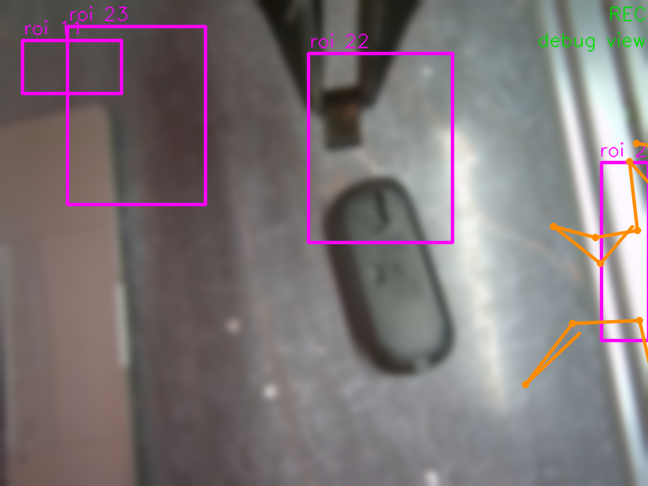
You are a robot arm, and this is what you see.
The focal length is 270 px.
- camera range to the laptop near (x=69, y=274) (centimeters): 21.1
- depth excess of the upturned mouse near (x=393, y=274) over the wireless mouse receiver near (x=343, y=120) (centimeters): 5.9
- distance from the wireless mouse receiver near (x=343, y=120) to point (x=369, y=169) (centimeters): 9.5
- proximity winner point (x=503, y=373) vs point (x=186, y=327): point (x=503, y=373)
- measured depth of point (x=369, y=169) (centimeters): 19.0
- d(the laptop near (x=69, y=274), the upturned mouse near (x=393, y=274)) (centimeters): 23.1
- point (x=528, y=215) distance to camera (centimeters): 17.1
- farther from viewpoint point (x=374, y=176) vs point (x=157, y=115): point (x=157, y=115)
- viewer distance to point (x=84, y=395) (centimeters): 20.2
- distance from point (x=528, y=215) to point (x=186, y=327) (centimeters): 24.5
